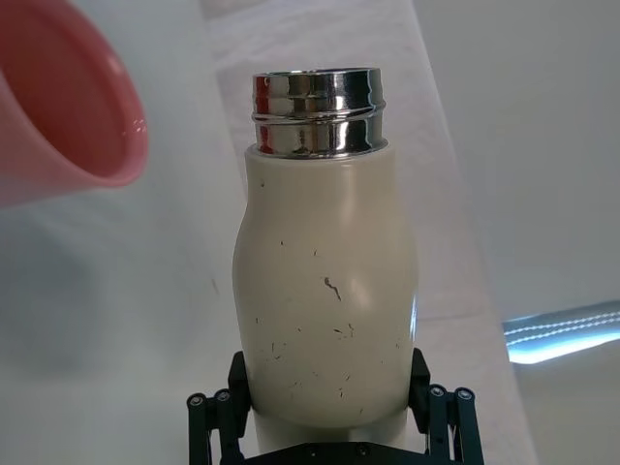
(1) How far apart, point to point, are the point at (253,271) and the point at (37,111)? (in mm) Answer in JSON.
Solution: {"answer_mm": 111}
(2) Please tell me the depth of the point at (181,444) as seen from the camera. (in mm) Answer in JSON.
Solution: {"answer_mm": 259}
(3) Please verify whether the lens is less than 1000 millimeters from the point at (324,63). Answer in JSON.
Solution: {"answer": true}
